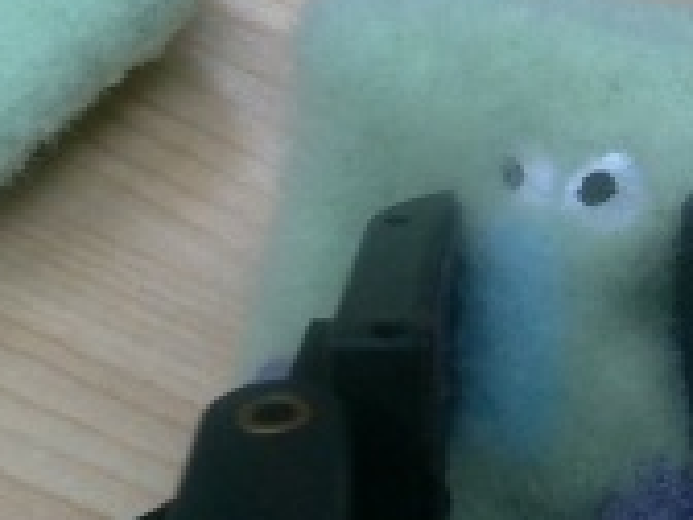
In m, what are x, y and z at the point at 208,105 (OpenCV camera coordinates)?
(-0.020, -0.023, 0.135)

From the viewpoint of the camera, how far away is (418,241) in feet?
0.286

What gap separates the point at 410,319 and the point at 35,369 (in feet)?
0.209

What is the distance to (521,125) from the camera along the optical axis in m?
0.098

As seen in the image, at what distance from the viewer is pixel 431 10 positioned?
0.099 metres

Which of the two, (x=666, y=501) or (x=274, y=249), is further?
(x=274, y=249)

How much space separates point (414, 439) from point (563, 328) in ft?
0.084

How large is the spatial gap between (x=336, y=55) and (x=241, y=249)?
35mm

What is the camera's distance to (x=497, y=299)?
93 mm

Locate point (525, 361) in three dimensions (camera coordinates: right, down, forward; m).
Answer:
(0.019, 0.010, 0.091)

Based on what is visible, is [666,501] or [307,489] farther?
[666,501]

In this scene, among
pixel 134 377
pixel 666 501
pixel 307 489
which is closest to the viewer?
pixel 307 489

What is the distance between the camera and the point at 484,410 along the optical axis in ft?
0.301

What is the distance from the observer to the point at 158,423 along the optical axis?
4.53 inches

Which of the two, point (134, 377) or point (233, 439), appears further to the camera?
point (134, 377)

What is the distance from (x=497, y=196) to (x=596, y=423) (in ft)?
0.087

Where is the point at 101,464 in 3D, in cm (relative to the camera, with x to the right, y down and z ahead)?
(-2.9, 2.5, 11.4)

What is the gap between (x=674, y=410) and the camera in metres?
0.088

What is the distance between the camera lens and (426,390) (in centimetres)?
7.2

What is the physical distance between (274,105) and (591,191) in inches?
2.20

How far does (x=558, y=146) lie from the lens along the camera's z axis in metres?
0.096

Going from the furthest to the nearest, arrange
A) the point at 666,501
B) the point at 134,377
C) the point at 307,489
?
the point at 134,377, the point at 666,501, the point at 307,489

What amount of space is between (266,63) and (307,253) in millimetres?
45
